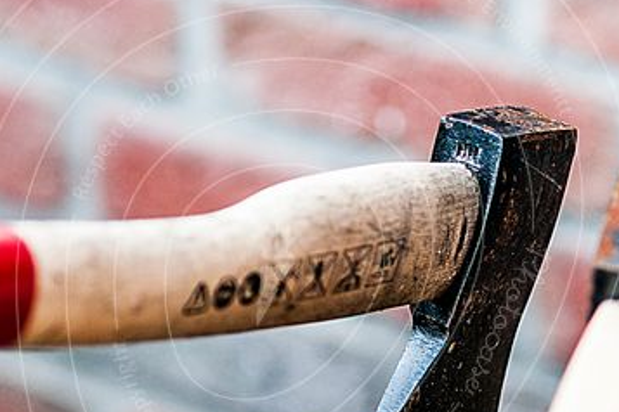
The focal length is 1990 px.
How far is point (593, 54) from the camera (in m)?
0.944
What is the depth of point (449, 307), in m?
0.765
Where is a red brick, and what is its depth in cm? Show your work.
Location: (399, 89)
Endpoints: (226, 44), (614, 144)
Span in the image = √((614 − 226)² + (144 − 44)²) = 401 px
Actual span ≈ 19.7 cm
Depth = focal length × actual span / span in the image = 1990 × 19.7 / 401 = 97.8 cm
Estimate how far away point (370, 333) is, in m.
1.066
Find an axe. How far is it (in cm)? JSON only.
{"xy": [205, 288], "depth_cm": 67.7}
